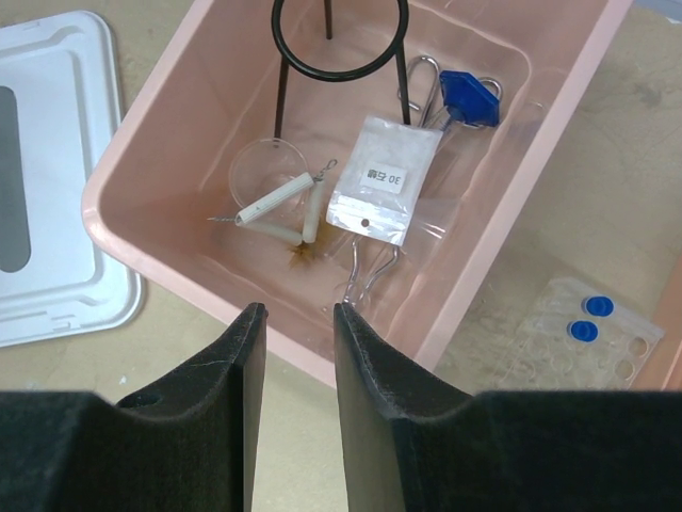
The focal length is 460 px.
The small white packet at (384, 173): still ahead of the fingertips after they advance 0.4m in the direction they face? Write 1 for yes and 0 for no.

0

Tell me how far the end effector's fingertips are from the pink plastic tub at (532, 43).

0.304m

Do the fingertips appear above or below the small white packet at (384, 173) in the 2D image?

below

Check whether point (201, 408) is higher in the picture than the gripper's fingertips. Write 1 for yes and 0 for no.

0

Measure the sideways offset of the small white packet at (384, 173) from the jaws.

0.059m right

